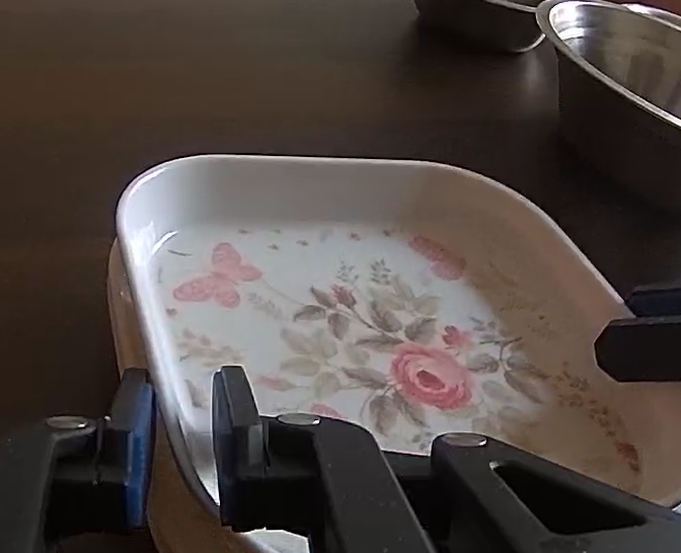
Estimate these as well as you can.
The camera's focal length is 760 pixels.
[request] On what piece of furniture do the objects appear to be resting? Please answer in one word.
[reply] Table
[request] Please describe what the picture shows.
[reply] The picture shows black gripper fingers around the rim of a white tray decorated with pink flowers and butterflies, on a dark brown surface with metal bowls in the background.
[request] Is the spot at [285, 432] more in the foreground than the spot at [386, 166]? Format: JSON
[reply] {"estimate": true}
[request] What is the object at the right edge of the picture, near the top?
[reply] A shiny metal bowl
